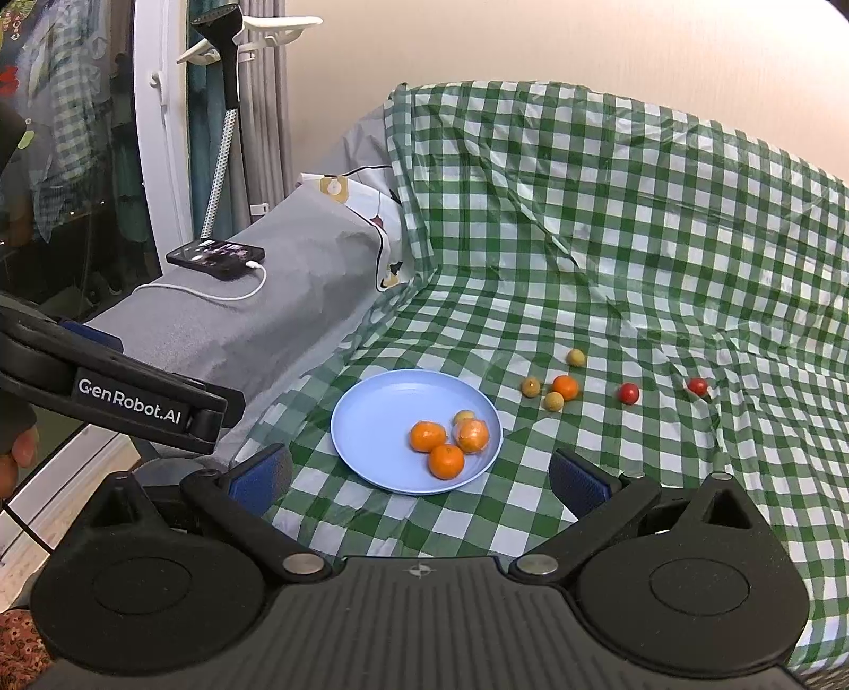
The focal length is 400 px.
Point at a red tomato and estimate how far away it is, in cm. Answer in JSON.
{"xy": [629, 394], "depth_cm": 51.1}
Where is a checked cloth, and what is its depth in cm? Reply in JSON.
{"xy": [656, 240], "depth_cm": 65.4}
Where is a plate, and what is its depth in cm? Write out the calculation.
Location: (372, 420)
Endpoints: (331, 432), (502, 432)
Size in pixels = 502 - 331 = 171 px
True size: about 19.6 cm
Distance = focal length * true size / size in pixels = 400 * 19.6 / 171 = 45.8 cm
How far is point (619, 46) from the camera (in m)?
0.583
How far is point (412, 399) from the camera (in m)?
0.508
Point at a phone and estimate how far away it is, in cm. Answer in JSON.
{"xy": [222, 259], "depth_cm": 46.6}
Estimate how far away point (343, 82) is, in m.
0.889
